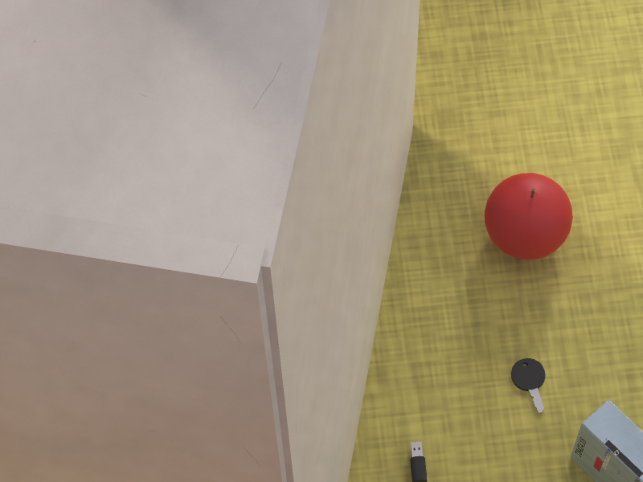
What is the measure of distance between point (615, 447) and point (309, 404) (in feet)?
1.273

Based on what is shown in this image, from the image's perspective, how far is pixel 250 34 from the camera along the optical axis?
633mm

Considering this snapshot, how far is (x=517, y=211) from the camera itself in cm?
122.8

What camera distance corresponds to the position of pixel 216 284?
58.9cm

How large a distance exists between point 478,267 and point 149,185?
2.294 ft

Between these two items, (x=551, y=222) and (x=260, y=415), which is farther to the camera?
(x=551, y=222)

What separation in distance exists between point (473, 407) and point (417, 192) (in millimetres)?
192

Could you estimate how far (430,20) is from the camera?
54.60 inches

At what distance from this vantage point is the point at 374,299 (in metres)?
1.177

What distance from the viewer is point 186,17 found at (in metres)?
0.638

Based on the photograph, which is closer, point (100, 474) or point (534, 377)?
point (100, 474)

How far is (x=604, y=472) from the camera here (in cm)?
116.2

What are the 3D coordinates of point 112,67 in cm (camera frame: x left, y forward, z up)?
(8.2, 62.7, 6.8)

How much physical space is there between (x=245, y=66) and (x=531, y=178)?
64.6cm

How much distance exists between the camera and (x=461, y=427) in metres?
1.211

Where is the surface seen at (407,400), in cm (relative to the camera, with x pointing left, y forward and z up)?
(-6.5, 122.2, -12.2)

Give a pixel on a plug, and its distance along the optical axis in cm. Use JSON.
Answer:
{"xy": [418, 463], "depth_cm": 118.7}

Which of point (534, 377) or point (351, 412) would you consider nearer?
point (351, 412)
